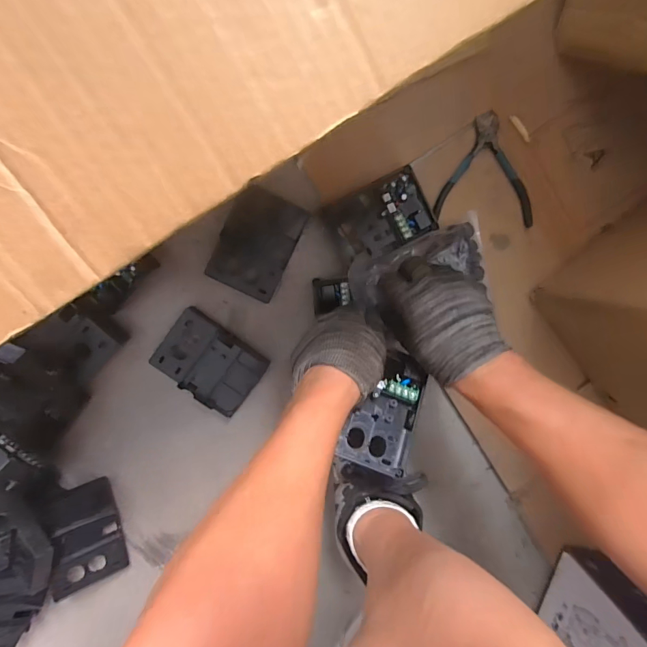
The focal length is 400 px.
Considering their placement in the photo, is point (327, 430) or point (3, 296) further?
point (327, 430)

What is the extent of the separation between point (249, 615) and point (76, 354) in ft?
1.249

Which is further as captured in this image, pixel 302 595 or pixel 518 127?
pixel 518 127

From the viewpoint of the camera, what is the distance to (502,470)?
0.566 metres

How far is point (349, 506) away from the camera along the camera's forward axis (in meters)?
0.435

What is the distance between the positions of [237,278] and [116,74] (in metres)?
0.335

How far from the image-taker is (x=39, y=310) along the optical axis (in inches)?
6.98

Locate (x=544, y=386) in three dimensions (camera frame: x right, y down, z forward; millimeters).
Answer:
(186, 53, 340)

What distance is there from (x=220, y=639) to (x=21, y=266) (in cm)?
19.0

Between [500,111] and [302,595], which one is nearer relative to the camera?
[302,595]

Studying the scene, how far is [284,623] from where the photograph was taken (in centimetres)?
21.1

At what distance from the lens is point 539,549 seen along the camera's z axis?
0.592 m

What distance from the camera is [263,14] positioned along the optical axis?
0.158 m

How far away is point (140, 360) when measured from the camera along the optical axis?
20.15 inches

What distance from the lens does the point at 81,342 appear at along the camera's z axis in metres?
0.467

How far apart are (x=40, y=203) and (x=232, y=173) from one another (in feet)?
0.262

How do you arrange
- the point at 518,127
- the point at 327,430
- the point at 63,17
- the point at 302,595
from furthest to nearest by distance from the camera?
the point at 518,127, the point at 327,430, the point at 302,595, the point at 63,17

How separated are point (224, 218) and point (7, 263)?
0.312 m

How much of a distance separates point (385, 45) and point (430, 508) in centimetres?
57.4

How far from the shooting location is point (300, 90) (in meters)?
0.167

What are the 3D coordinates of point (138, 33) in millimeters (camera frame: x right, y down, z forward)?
(-71, -112, 156)

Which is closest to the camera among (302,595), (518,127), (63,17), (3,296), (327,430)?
(63,17)

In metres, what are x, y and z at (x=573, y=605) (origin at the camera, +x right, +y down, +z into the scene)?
(0.338, 0.381, 0.545)
